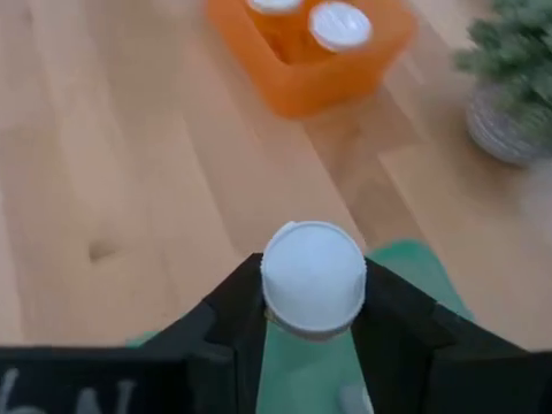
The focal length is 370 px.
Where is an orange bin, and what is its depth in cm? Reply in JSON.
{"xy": [307, 81], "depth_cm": 27.7}
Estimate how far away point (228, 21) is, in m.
0.327
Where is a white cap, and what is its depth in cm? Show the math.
Pixel: (339, 27)
Edges: (309, 26), (370, 26)
Apparent size = 370 - 309 = 61 px
True size ≈ 4.8 cm
Depth = focal length × true size / apparent size = 370 × 4.8 / 61 = 29.1 cm
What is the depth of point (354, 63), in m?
0.284
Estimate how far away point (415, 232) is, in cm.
29.1
